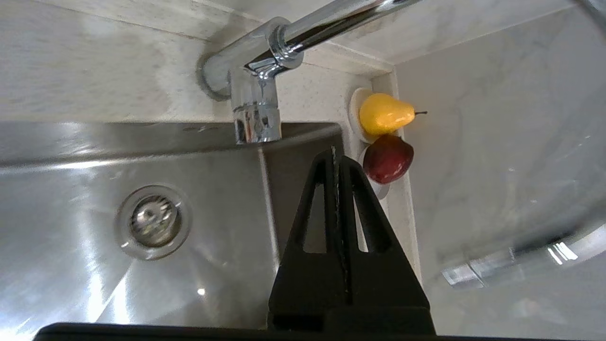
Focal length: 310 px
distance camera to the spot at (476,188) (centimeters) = 52.5
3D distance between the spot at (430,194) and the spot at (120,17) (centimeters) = 53.3
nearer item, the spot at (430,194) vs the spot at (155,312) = spot at (155,312)
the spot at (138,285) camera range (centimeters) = 46.8
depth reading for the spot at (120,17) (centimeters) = 27.2
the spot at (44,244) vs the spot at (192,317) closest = spot at (44,244)
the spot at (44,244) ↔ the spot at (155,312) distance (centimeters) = 18.9
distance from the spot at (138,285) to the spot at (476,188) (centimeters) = 57.3
